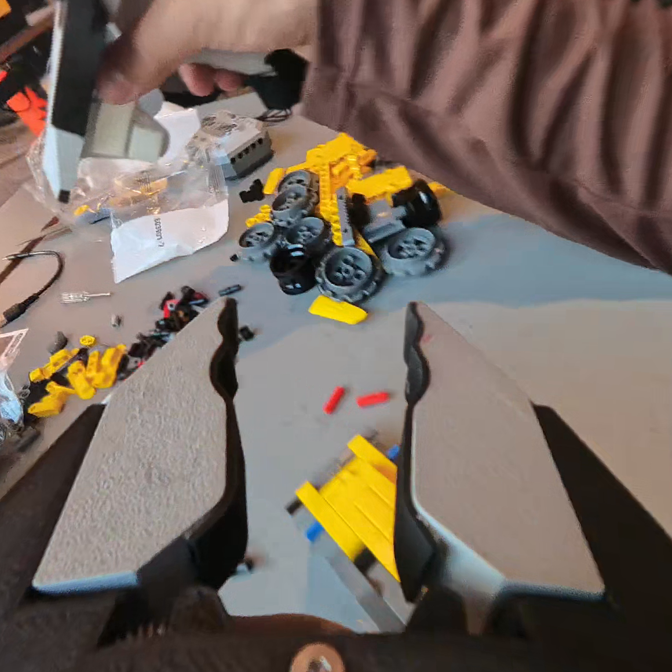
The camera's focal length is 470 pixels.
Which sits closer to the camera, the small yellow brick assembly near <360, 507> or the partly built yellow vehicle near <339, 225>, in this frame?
The nearer one is the small yellow brick assembly.

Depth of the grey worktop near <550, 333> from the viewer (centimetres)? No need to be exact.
Somewhere near 24 centimetres.

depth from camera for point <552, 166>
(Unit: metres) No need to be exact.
Close to 0.20 metres.

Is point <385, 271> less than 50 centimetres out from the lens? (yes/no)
yes

